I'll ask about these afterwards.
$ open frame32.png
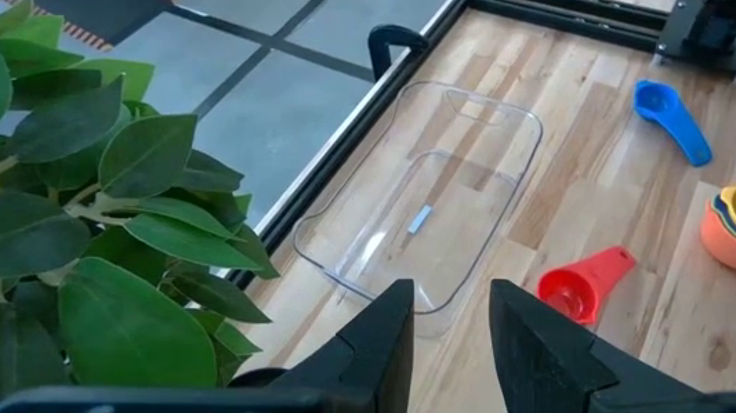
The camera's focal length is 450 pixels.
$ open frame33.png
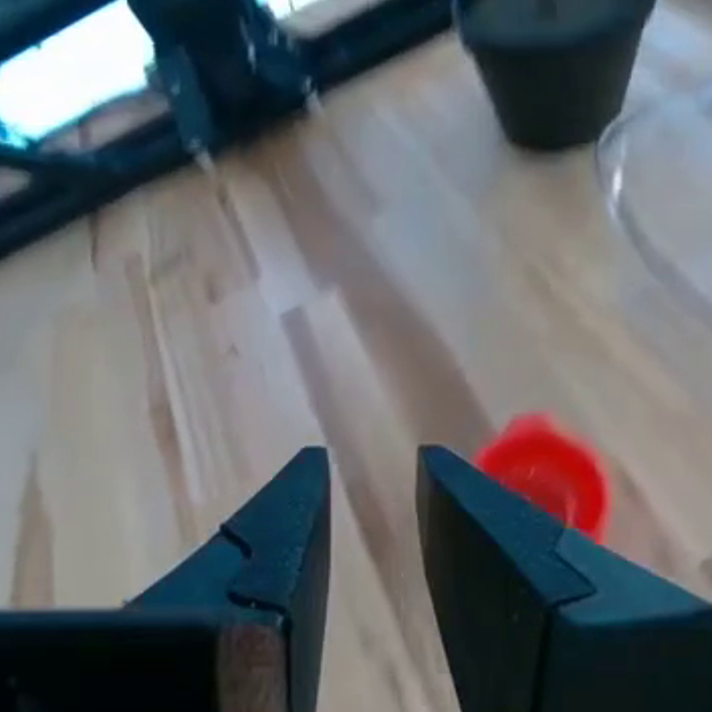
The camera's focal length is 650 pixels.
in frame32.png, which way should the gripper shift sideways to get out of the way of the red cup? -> Left.
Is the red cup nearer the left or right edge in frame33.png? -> Right.
